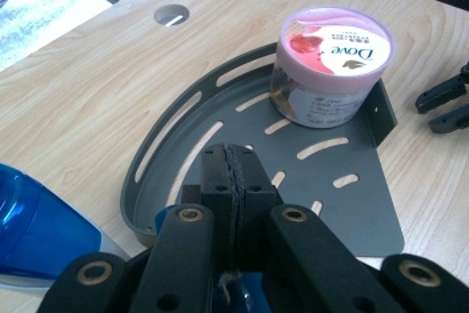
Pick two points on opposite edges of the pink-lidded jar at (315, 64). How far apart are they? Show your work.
True size ≈ 8.6 cm
Opposite edges: (276, 56), (377, 79)
Size in pixels = √((377 - 276)² + (79 - 56)²) = 104 px
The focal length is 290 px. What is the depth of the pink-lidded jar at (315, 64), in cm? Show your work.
Depth = focal length × true size / size in pixels = 290 × 8.6 / 104 = 24.0 cm
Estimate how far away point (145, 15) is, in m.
0.402
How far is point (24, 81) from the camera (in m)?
0.343
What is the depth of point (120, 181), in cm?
26.8
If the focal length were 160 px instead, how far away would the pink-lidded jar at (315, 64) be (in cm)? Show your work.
Depth = focal length × true size / size in pixels = 160 × 8.6 / 104 = 13.2 cm
